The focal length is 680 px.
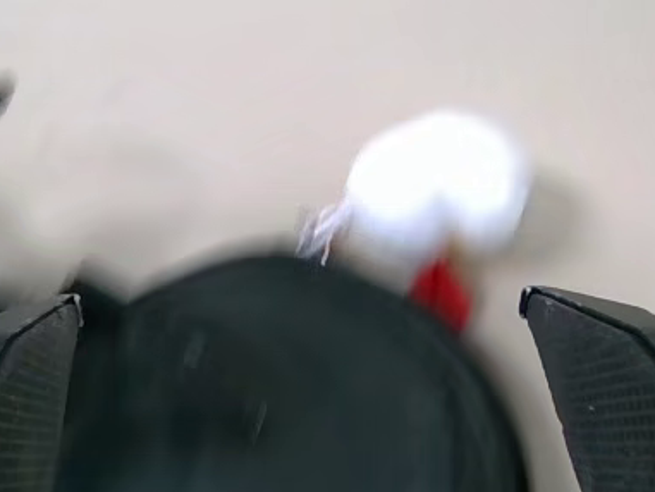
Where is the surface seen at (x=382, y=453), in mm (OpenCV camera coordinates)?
(16, 63, 209)

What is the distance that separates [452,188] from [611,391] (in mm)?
172

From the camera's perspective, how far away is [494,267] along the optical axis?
270 millimetres

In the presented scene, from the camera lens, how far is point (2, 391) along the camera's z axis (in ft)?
0.229

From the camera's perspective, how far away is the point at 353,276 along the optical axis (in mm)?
248

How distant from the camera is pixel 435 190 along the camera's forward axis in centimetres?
25.5

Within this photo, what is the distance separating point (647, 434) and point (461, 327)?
0.572 feet

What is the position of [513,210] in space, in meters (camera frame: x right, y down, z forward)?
(0.065, -0.013, 0.254)

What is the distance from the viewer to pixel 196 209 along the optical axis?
31.8cm

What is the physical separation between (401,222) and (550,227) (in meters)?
0.063

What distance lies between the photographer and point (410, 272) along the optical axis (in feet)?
0.874

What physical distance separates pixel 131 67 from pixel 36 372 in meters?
0.366

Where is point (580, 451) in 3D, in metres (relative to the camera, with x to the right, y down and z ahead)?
(0.033, 0.027, 0.095)

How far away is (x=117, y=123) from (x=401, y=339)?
22.7 cm

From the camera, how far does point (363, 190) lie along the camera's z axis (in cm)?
26.4

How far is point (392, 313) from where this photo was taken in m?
0.237

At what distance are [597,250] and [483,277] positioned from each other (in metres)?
0.043

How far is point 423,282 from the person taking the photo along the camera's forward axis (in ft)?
0.839
